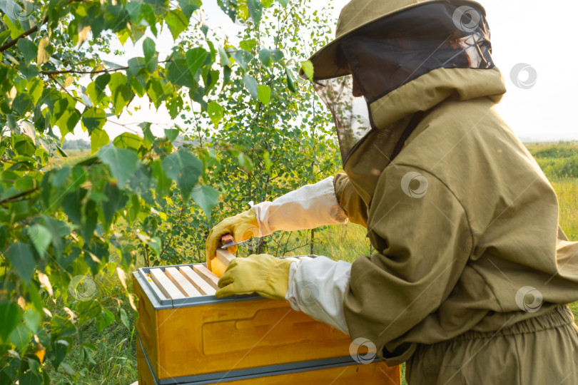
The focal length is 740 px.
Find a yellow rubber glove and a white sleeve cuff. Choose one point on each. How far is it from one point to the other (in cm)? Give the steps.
Yellow rubber glove: pixel (256, 276), depth ≈ 168.5 cm
White sleeve cuff: pixel (301, 209), depth ≈ 223.4 cm
Gap in the image plane ≈ 18.0 cm
Depth gap = 223.4 - 168.5 = 54.9 cm
Straight-line distance = sqrt(gap in the image plane^2 + depth gap^2) = sqrt(18.0^2 + 54.9^2) = 57.8 cm
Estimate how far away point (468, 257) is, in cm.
157.3
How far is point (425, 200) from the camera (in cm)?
153.0
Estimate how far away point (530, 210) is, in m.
1.61
